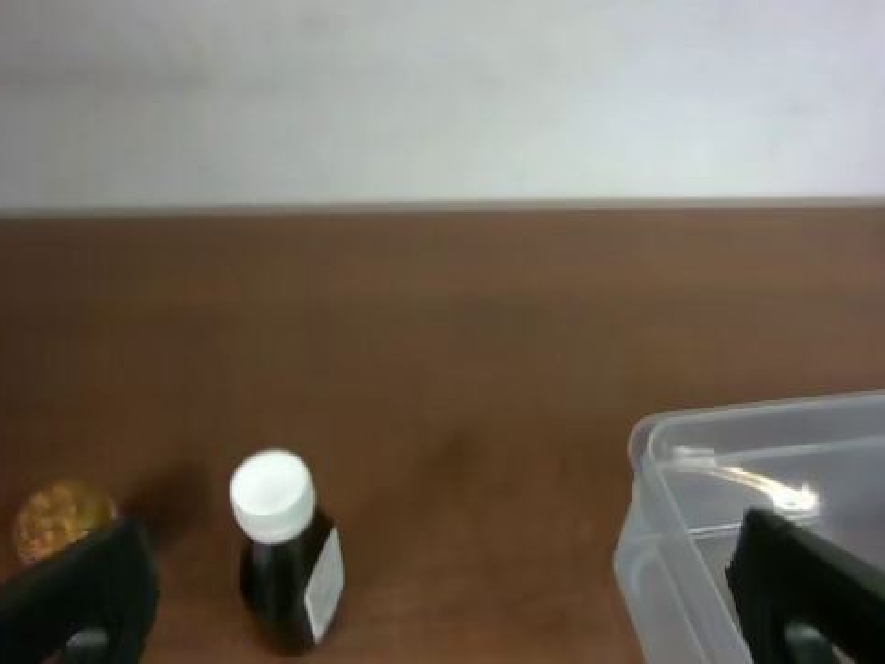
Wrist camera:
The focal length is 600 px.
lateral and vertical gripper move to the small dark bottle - 2 inches to the left, 4 inches down
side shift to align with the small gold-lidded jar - 7 inches to the left
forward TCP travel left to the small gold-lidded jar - 6 inches
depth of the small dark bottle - 9 inches
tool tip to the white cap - 6 inches
